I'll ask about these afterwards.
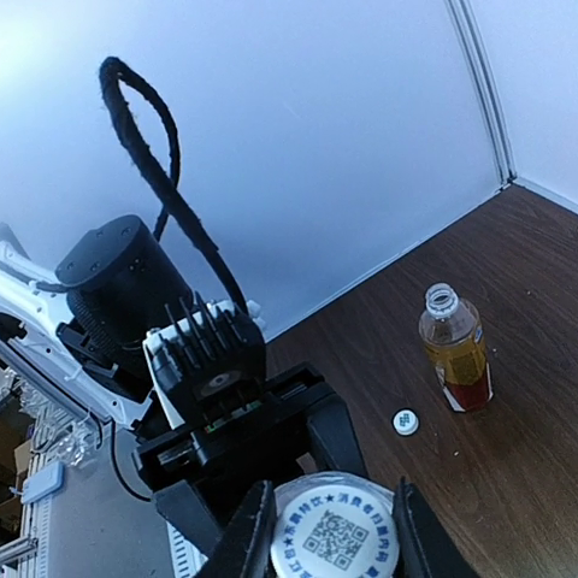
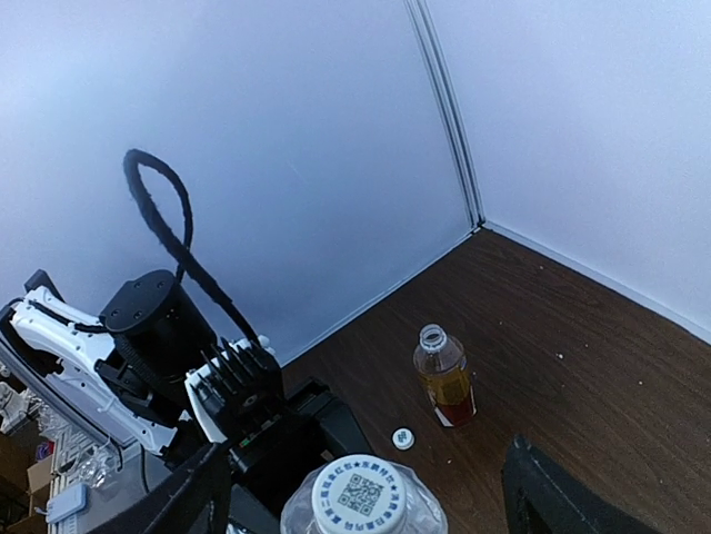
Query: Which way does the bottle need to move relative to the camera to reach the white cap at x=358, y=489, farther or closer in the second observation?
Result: closer
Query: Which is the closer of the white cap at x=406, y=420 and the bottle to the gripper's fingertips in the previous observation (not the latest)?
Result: bottle
